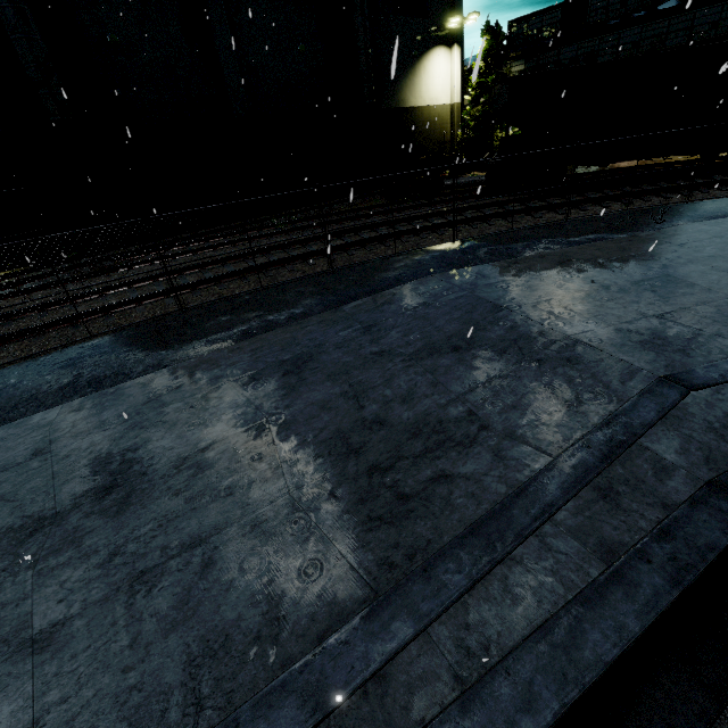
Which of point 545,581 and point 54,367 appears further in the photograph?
point 54,367

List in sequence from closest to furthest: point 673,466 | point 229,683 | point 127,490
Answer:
point 229,683
point 673,466
point 127,490

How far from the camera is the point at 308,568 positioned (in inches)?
108

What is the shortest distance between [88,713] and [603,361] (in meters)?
5.62

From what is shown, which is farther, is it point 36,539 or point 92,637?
point 36,539

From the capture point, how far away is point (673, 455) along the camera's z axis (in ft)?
10.6

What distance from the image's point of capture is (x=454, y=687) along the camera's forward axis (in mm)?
2055

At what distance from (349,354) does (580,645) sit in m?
4.12

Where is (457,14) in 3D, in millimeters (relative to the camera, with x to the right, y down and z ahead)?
(6606, -24624, 25625)

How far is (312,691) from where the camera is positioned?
82.4 inches

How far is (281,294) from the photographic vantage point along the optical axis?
29.3 feet

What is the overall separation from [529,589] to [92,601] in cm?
317

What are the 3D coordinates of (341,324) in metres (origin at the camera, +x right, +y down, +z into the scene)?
(-0.40, -0.70, 6.50)

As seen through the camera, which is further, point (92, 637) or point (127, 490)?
point (127, 490)

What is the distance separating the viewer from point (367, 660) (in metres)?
2.19

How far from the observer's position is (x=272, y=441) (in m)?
4.03

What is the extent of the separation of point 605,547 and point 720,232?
31.4 feet

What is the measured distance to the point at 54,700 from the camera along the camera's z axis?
2.23m

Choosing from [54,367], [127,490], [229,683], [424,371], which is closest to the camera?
[229,683]

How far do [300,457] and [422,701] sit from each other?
2.19 meters

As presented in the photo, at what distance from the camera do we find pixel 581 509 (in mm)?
2891

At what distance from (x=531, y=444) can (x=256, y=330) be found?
5.47m

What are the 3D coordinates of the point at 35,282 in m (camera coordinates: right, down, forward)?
(-11.26, -2.79, 12.49)
